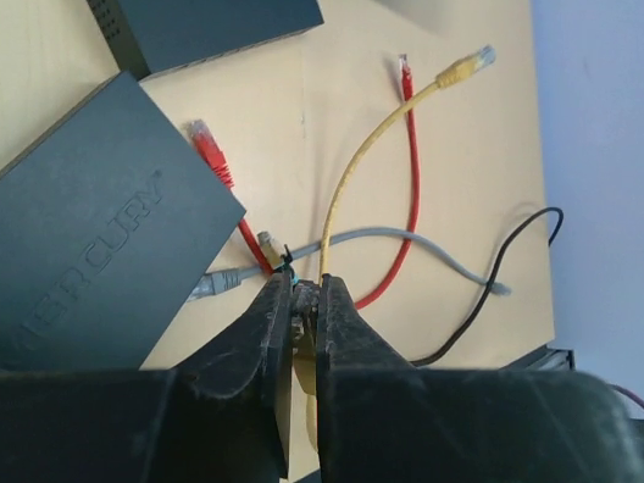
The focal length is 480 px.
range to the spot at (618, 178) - 74.3 centimeters
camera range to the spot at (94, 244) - 21.2 centimeters
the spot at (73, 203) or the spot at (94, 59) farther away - the spot at (94, 59)
